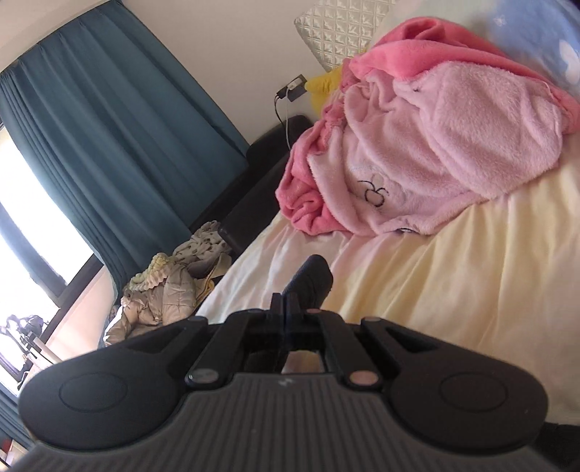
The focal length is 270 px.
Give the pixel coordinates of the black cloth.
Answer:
(314, 278)

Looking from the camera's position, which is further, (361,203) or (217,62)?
(217,62)

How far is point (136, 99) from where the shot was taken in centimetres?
133.7

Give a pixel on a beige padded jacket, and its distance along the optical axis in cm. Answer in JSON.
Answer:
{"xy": [163, 298], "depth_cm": 99.2}

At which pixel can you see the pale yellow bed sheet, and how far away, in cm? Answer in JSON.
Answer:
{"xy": [453, 291], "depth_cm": 22.4}

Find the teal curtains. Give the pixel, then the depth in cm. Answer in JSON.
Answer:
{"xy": [109, 145], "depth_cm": 125.5}

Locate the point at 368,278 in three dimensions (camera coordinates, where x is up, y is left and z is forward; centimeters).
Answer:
(-5.3, -10.1, 31.5)

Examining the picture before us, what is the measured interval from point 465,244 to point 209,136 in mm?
1678

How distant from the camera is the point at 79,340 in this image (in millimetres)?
1172

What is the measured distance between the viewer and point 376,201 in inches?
15.81

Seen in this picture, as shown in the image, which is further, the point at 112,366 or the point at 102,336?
the point at 102,336

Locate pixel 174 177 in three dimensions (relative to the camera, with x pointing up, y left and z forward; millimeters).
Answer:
(339, 661, 1507)

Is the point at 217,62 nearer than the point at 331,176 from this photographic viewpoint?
No

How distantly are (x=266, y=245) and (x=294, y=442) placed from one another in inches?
19.25

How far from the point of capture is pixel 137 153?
1374 mm

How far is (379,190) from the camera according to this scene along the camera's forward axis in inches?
15.04

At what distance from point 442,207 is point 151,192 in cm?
145.9

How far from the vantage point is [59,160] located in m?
1.079

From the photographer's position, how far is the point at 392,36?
0.936 feet

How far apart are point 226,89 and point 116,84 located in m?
0.725

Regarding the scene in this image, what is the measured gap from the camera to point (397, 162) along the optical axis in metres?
0.328
